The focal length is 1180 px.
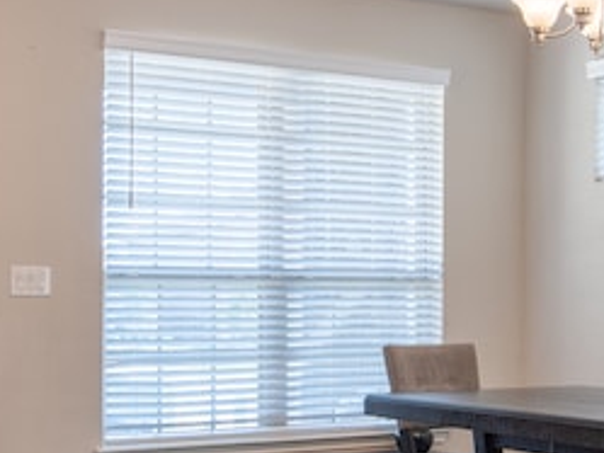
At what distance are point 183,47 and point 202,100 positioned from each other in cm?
24

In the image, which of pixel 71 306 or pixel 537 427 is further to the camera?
pixel 71 306

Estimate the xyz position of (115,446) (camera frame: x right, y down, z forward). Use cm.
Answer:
(-76, 90, 476)

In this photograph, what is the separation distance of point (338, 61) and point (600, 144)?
1275mm

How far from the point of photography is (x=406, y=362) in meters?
4.45

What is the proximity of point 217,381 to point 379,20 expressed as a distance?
183 centimetres

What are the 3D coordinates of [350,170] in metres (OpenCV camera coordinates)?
(0.22, -0.25, 5.45)

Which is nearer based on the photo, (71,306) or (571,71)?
(71,306)

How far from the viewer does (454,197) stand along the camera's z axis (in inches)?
225

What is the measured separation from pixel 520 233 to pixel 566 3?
2584mm

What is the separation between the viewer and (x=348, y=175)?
544 cm

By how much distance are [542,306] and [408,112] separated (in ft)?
3.79

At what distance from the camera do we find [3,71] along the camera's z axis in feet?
15.2

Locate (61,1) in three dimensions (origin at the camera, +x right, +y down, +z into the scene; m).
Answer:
(-0.96, -0.90, 4.77)

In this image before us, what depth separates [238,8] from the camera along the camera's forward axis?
5157mm

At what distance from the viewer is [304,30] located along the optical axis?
5.32 m

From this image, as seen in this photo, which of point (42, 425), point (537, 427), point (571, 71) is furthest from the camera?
point (571, 71)

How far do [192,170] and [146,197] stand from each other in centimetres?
24

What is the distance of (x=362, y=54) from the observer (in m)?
5.46

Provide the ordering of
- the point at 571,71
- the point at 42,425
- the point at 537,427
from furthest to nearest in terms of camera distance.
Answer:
the point at 571,71, the point at 42,425, the point at 537,427

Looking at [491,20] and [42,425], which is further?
[491,20]

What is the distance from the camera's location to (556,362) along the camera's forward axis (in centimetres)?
565

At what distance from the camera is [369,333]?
5481 mm
